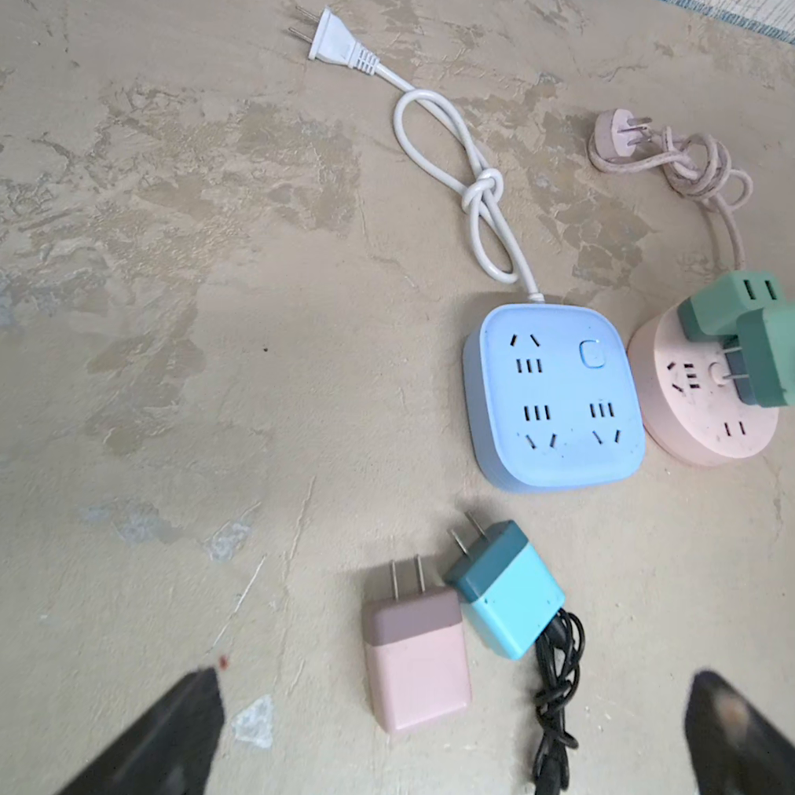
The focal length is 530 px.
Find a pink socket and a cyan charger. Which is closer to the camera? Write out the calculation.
Pink socket: at (700, 414), depth ≈ 32.4 cm
Cyan charger: at (504, 591), depth ≈ 24.7 cm
Comparison: 24.7 < 32.4
Answer: cyan charger
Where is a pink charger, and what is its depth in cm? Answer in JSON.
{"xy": [417, 657], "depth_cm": 22.5}
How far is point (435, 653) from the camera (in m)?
0.23
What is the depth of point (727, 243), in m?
0.44
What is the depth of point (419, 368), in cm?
30.2
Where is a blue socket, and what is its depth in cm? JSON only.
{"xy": [555, 396], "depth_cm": 29.1}
